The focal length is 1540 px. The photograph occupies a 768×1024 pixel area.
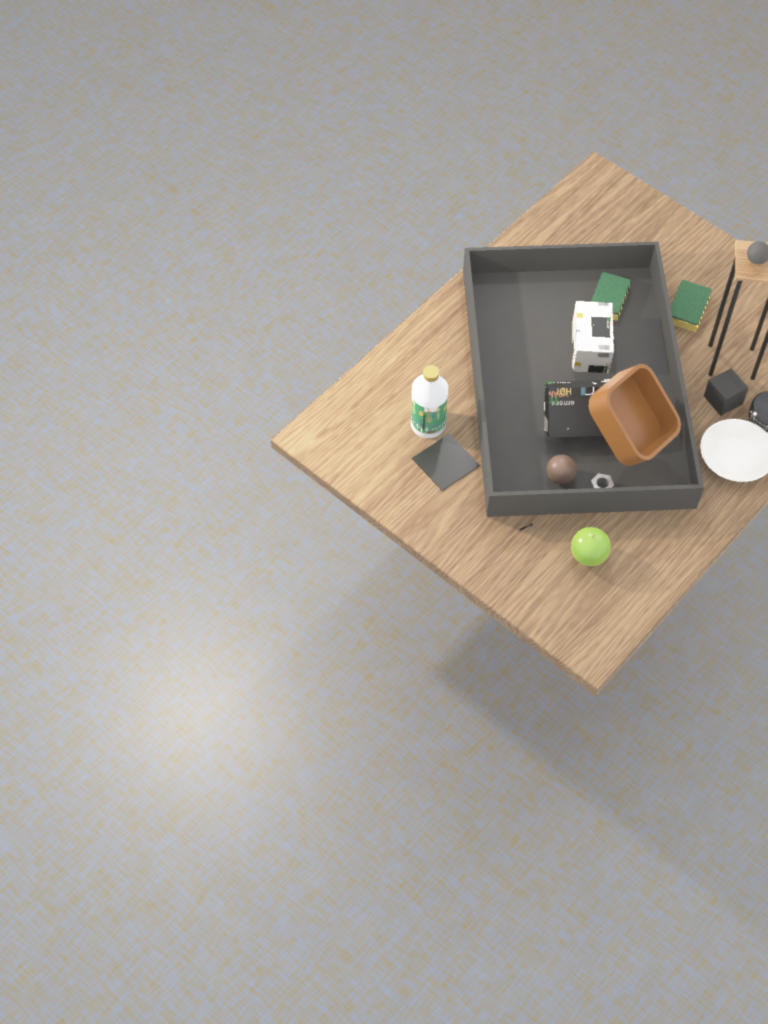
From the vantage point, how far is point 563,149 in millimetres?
4279

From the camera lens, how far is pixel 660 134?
14.144 ft

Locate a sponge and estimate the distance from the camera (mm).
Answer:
(612, 292), 3149 mm

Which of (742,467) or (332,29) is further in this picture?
(332,29)

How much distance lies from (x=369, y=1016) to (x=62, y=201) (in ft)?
7.600

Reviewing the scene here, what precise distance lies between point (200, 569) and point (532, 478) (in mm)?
974

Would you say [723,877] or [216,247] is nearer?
[723,877]

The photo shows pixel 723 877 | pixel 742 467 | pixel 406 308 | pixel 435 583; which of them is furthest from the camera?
pixel 406 308

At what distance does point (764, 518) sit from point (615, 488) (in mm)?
943

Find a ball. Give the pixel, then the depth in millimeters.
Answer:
[561,469], 2893 millimeters

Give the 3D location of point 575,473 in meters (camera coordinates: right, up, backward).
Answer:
(0.363, 0.073, -2.910)

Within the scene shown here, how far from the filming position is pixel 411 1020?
10.003 feet

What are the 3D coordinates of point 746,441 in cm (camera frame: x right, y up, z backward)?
(70.6, 13.7, -298.9)

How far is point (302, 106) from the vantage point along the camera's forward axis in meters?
4.360

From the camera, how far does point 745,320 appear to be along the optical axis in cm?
315.0

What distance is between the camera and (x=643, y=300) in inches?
124.86

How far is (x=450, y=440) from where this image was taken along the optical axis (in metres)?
2.988

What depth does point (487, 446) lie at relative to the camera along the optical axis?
289.4 centimetres

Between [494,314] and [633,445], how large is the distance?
494 mm
